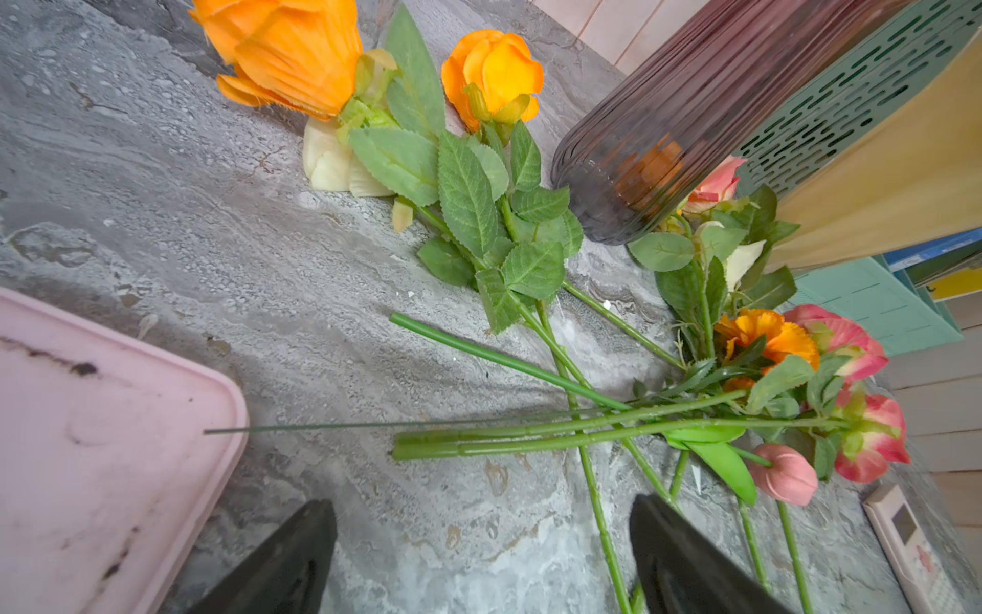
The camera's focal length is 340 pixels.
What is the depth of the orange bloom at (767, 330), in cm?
24.4
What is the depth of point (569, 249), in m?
0.24
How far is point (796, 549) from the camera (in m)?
0.25
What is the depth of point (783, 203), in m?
0.33
